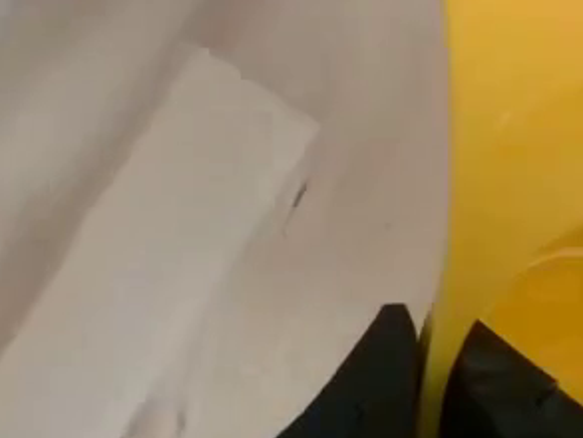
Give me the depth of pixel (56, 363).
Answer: Maybe 19.7 centimeters.
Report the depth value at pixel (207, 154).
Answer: Roughly 18.5 centimeters from the viewpoint.
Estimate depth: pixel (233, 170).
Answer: Around 18.5 centimeters.
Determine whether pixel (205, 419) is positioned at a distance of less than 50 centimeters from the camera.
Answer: yep
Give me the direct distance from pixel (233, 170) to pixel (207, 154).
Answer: 0.8 centimeters
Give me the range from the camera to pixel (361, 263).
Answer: Somewhere near 18.3 centimeters.
